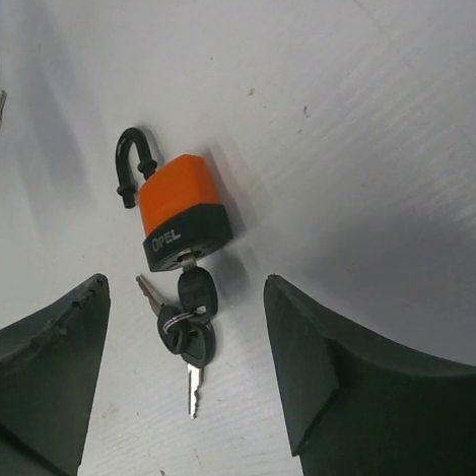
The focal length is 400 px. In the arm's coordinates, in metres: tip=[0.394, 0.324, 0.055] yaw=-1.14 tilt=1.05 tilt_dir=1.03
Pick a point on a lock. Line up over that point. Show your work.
Lock: at (186, 224)
Going straight down, the gripper lands at: (244, 270)
Offset right in the picture ≈ -0.013 m
Offset up in the picture ≈ 0.020 m
Picture right, in the arm's axes = (cos(yaw), sin(yaw)) = (cos(-1.14), sin(-1.14)) = (0.418, -0.909)
Picture up, in the arm's axes = (-sin(yaw), cos(yaw)) = (0.909, 0.418)
Move = offset right × picture right + offset up × picture up = -0.013 × (0.418, -0.909) + 0.020 × (0.909, 0.418) = (0.013, 0.020) m
Target = tip + move = (0.394, 0.324) + (0.013, 0.020) = (0.407, 0.344) m
Length of the move = √(0.013² + 0.020²) = 0.024 m
Lined up before the move (within 0.02 m)? 0.024 ≥ 0.02, so no
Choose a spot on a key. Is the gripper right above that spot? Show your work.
Key: at (197, 354)
Going straight down, the gripper lands at: (244, 270)
Offset right in the picture ≈ -0.024 m
Offset up in the picture ≈ -0.044 m
Picture right, in the arm's axes = (cos(yaw), sin(yaw)) = (cos(-1.14), sin(-1.14)) = (0.418, -0.909)
Picture up, in the arm's axes = (-sin(yaw), cos(yaw)) = (0.909, 0.418)
Move = offset right × picture right + offset up × picture up = -0.024 × (0.418, -0.909) + (-0.044) × (0.909, 0.418) = (-0.050, 0.003) m
Target = tip + move = (0.394, 0.324) + (-0.050, 0.003) = (0.344, 0.327) m
Length of the move = √((-0.050)² + 0.003²) = 0.050 m
Lined up (within 0.02 m)? 0.050 ≥ 0.02, so no
